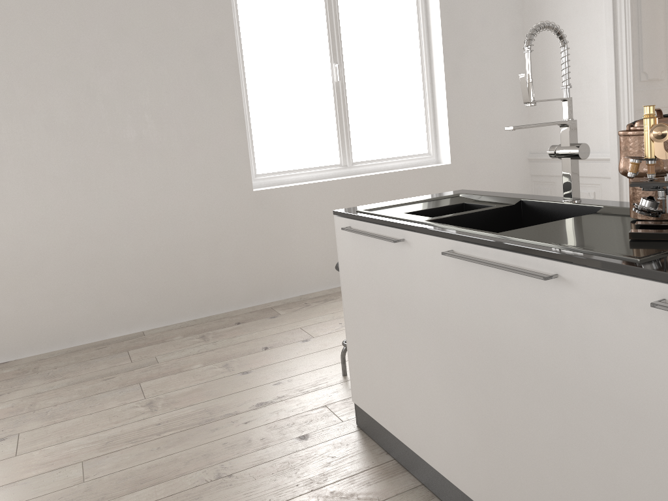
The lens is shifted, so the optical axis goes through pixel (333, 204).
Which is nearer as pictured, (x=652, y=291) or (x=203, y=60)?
(x=652, y=291)

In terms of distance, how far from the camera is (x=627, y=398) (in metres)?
1.13

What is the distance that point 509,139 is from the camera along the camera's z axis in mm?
5120

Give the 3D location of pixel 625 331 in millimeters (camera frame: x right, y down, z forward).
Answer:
(562, 245, 1110)

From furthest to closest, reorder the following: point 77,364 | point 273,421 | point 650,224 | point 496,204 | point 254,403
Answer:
point 77,364 > point 254,403 > point 273,421 > point 496,204 > point 650,224

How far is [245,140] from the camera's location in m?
4.08

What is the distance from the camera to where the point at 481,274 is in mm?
1478

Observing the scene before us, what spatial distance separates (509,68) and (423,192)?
54.6 inches

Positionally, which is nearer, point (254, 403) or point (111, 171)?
point (254, 403)

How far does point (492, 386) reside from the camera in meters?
1.50

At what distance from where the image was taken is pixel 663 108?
176 inches

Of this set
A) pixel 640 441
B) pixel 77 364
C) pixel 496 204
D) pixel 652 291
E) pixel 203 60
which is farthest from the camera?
pixel 203 60

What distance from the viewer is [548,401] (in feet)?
4.35

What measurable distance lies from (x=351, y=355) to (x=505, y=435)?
2.89 ft

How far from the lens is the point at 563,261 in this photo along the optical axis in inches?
48.6

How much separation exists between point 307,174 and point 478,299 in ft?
10.1

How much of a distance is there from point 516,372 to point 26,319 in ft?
10.5

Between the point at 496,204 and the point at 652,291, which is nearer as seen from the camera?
the point at 652,291

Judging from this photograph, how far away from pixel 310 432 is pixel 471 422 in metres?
0.92

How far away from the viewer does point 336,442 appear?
2.23 meters

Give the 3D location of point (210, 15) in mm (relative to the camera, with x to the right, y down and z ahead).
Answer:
(-838, -1282, 3910)

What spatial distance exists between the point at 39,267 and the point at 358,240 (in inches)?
95.9

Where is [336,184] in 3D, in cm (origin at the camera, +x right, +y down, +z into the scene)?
(2, -15, 442)
